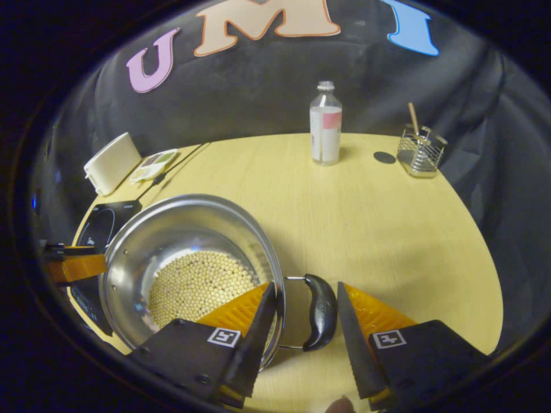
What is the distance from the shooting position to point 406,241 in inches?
8.41

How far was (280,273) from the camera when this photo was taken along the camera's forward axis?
14.5 centimetres

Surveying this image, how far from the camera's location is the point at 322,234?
9.98 inches

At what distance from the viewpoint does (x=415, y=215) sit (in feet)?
0.787

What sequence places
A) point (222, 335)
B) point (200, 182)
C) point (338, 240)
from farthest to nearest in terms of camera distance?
point (200, 182) > point (338, 240) > point (222, 335)

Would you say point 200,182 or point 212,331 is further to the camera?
point 200,182

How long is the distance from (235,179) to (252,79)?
312 mm

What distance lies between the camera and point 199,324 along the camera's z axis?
2.84 inches

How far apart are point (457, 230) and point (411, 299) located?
174mm

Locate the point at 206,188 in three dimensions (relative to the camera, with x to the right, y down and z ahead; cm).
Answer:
(-15.2, -4.4, 38.0)

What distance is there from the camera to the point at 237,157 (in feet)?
1.477

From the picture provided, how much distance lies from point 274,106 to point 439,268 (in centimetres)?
54.9

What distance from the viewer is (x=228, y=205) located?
0.207 m

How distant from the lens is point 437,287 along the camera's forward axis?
0.492 feet

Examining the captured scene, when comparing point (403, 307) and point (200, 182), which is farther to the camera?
point (200, 182)

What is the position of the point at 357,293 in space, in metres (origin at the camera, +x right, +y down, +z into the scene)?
(0.058, 0.074, 0.113)

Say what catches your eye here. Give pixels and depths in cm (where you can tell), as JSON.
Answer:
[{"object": "pot", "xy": [189, 246], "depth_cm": 26.2}, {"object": "cooktop", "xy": [100, 221]}]

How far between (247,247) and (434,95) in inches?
23.96
